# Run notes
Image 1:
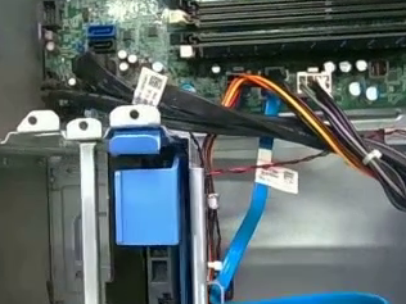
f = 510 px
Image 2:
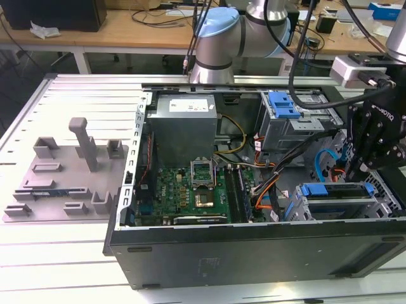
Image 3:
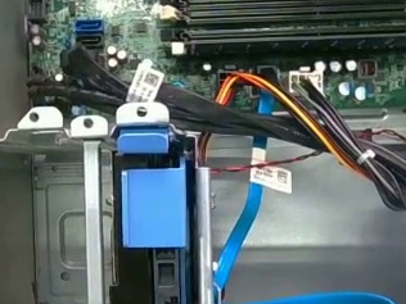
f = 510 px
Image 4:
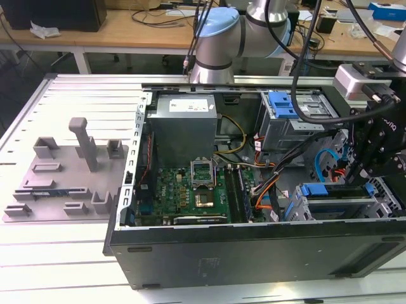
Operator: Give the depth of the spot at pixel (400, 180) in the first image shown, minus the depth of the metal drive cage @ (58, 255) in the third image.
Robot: -6.3 cm
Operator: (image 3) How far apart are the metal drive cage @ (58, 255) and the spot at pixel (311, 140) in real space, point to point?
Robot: 17.2 cm
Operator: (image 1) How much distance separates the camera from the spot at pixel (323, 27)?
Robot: 31.2 cm
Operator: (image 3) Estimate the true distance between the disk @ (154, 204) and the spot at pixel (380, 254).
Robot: 21.4 cm
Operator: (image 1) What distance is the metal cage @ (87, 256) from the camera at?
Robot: 17.6 cm
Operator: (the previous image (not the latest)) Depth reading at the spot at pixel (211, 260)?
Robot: 18.0 cm
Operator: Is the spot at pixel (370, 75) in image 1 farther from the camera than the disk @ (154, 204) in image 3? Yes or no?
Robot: yes
